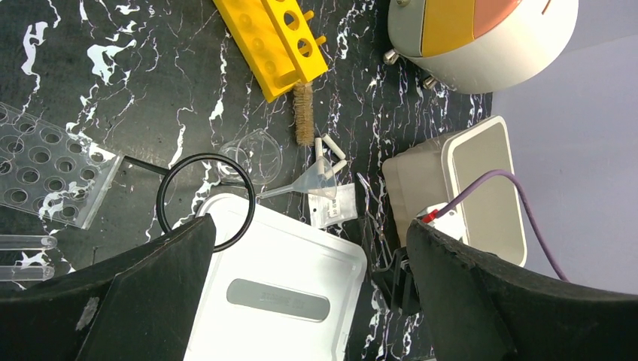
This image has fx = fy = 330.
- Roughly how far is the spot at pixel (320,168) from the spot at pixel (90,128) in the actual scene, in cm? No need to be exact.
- 28 cm
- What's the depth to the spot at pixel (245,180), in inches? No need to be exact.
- 11 in
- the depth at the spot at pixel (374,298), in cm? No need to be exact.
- 57 cm
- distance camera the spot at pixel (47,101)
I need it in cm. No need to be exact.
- 30 cm
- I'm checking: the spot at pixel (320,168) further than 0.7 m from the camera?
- no
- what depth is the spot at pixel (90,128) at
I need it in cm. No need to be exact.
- 32 cm
